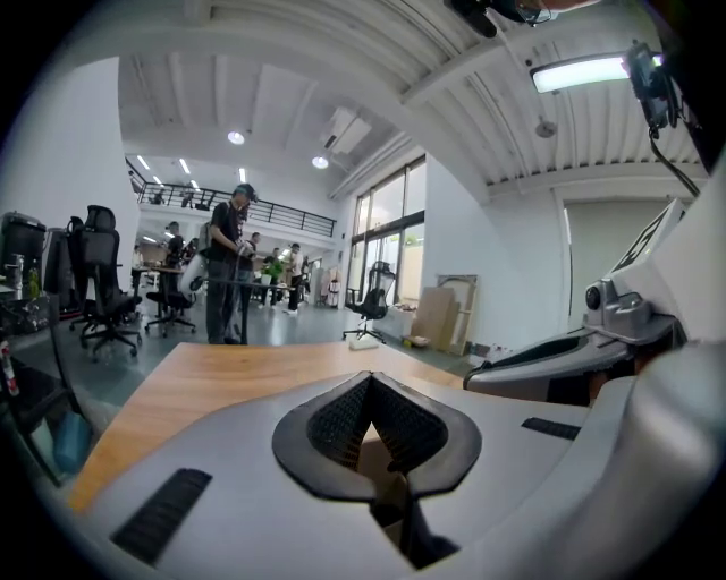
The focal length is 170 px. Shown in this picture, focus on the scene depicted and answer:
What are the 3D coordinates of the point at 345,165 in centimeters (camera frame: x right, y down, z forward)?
(-69.7, -402.1, 489.9)

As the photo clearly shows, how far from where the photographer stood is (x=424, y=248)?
10.306 feet

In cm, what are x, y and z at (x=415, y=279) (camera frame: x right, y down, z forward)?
(107.6, -20.1, 368.0)

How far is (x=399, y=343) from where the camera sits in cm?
254.2

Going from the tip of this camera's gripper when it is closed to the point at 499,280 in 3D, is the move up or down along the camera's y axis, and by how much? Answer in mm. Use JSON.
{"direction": "up", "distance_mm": 167}

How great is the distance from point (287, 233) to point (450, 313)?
526.1cm

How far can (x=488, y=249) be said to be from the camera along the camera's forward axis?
221.7 cm

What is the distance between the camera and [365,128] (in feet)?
11.197

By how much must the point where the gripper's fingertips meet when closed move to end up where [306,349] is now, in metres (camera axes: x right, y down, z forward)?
(-0.286, 0.232, 0.639)

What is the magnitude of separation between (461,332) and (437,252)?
146.1cm

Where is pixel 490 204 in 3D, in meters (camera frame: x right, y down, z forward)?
(1.932, -1.314, 2.180)

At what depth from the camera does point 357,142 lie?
12.840 ft

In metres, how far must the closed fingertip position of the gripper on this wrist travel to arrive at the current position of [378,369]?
0.596

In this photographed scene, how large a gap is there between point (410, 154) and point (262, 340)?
16.608 ft

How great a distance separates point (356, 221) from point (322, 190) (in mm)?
1879

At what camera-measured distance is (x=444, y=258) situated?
2808 millimetres

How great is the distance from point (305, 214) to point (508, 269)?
596.9 cm

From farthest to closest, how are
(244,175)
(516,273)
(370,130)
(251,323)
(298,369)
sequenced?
(244,175)
(370,130)
(251,323)
(516,273)
(298,369)

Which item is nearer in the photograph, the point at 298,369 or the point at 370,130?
the point at 298,369

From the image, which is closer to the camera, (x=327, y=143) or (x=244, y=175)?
(x=327, y=143)

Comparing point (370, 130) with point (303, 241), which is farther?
point (303, 241)

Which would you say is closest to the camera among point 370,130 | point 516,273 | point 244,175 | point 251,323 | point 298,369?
point 298,369

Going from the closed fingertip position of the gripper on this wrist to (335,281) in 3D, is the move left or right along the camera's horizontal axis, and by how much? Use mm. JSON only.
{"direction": "left", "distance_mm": 995}

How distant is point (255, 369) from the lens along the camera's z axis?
483 millimetres

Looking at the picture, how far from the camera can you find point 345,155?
15.497 feet

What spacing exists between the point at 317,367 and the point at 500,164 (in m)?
2.920

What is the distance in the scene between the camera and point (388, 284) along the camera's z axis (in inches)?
101.03
